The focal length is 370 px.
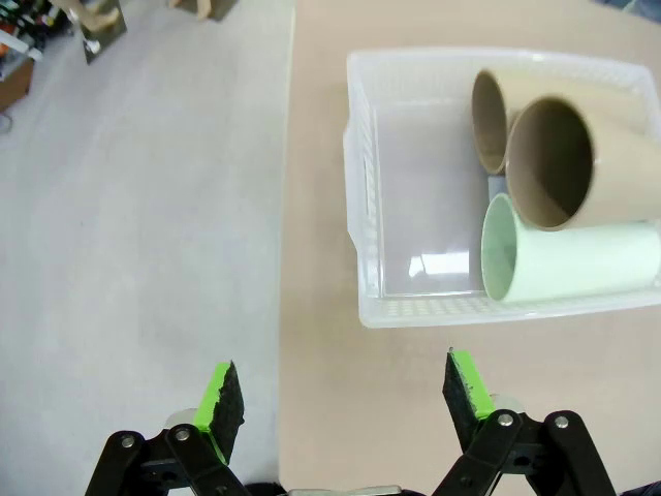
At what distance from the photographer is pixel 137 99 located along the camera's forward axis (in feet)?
4.434

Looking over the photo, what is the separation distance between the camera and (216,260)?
1269mm

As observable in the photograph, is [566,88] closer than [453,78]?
Yes

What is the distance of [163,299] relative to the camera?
130.8 cm

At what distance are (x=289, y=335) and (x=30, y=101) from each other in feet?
7.324

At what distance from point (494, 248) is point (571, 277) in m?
0.085

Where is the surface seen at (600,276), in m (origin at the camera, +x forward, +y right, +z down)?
(0.234, 0.206, 0.018)

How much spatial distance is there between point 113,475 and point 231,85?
4.628 feet

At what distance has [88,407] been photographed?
1.377 m

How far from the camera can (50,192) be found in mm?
1446

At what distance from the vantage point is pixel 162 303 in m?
1.308

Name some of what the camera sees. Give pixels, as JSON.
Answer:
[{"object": "basket", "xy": [362, 207]}]

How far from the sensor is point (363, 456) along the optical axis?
34.4 cm

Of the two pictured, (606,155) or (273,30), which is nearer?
(606,155)

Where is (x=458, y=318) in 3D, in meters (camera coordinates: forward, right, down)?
(0.264, 0.095, 0.048)

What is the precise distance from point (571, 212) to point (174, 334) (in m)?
1.346

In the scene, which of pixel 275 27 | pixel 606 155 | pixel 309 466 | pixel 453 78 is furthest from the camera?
pixel 275 27

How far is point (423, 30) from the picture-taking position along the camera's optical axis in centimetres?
32.7
